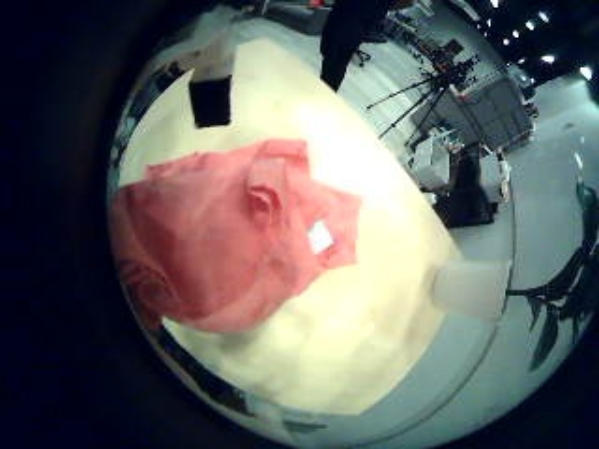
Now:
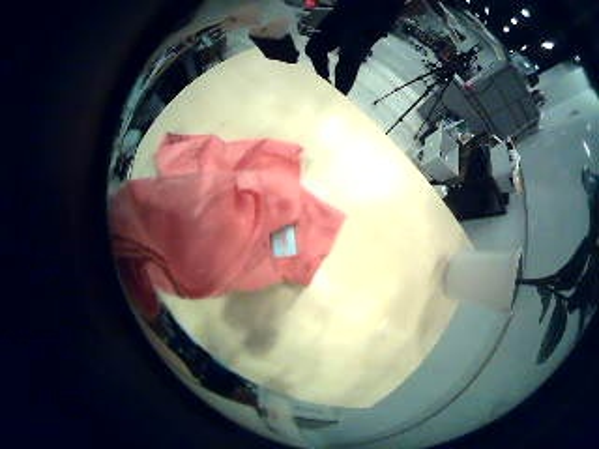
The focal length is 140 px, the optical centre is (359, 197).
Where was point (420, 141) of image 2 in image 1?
[410, 148]
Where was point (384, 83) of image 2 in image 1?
[380, 88]
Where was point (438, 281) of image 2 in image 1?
[427, 289]
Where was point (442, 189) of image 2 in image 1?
[432, 197]
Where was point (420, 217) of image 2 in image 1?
[410, 225]
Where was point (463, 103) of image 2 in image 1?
[456, 113]
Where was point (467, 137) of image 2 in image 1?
[457, 146]
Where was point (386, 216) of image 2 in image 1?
[376, 222]
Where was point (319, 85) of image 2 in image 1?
[317, 85]
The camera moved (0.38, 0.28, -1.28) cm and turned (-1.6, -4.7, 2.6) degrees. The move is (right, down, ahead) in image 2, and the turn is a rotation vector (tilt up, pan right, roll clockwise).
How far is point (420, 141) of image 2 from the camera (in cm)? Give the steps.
In image 1: (410, 148)
Lens distortion: small
Without the rotation = (410, 148) rotated by (1.6, 4.7, -2.6) degrees = (422, 139)
Parallax in x = 422 - 420 = 2 px, too small to triangulate
Estimated depth ≈ 157.1 cm
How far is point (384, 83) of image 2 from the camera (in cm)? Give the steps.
In image 1: (380, 88)
Lens distortion: too large to triangulate
Estimated depth ≈ 162.5 cm
